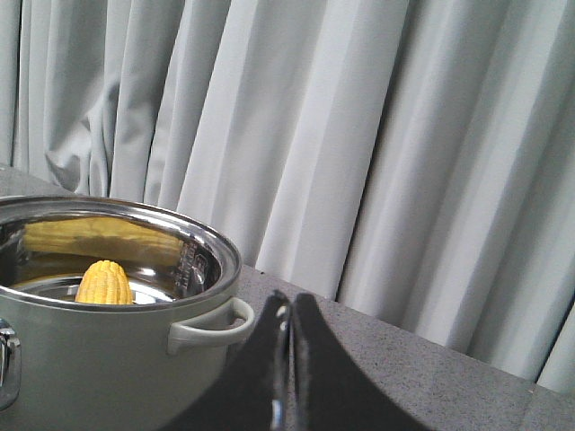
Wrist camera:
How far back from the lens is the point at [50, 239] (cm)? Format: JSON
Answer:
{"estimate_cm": 45.6}
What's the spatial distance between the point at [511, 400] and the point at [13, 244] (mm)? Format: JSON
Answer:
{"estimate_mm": 589}
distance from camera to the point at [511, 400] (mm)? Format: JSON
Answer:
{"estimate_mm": 550}
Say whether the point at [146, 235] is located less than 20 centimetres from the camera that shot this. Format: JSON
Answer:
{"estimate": false}
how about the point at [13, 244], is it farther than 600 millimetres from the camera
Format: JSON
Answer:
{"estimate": false}
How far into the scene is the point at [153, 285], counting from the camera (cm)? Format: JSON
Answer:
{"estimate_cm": 50.0}
